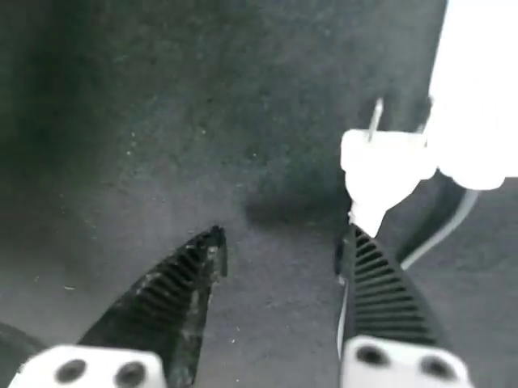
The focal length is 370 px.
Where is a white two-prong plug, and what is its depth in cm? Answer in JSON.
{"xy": [381, 171], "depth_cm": 10.3}
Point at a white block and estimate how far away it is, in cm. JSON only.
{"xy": [477, 88], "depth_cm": 8.7}
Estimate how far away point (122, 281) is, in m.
0.17
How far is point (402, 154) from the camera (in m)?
0.10
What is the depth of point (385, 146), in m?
0.10
